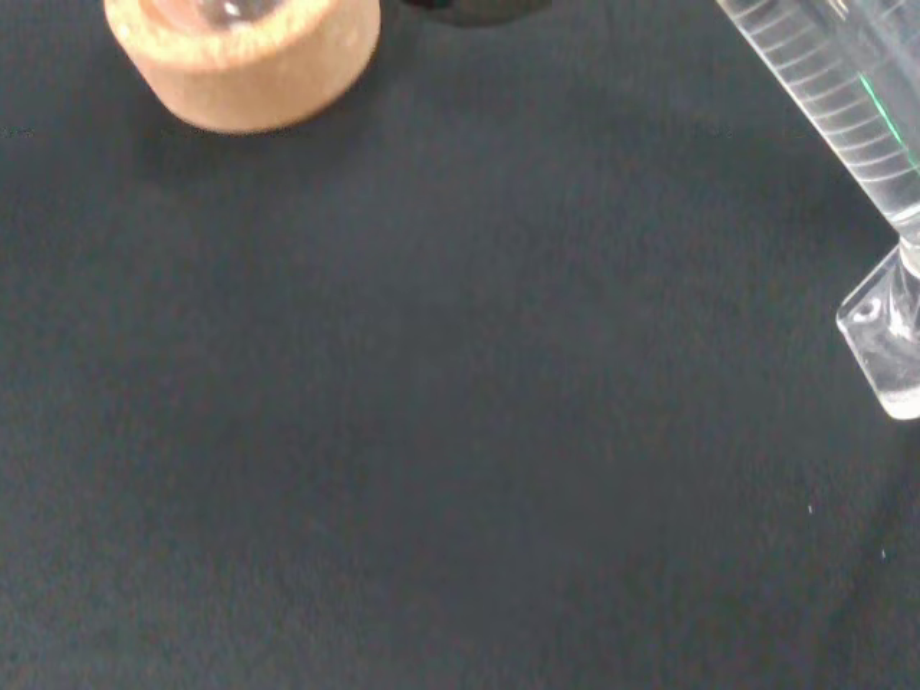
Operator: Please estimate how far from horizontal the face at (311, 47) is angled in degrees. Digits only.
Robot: 85
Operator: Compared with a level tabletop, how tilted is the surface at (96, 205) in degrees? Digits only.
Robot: 0
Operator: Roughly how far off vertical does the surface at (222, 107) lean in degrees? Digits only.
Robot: 6
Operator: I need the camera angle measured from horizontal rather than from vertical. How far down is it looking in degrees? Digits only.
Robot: 65
